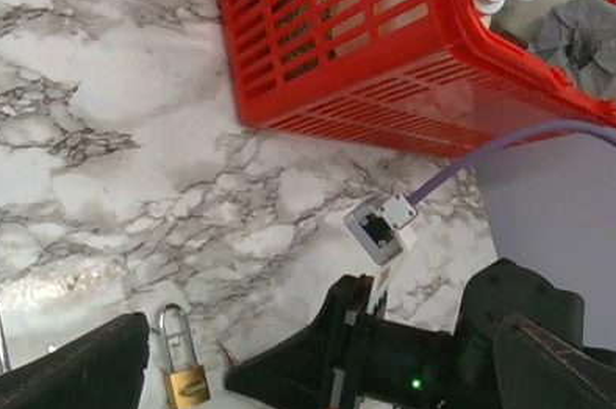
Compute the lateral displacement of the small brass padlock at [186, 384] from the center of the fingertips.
Looks like 103 mm to the left.

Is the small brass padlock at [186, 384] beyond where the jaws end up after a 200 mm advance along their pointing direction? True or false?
False

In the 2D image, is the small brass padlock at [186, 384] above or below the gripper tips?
In the 2D image, the small brass padlock at [186, 384] is below the gripper tips.

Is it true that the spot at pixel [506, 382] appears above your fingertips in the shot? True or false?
False.

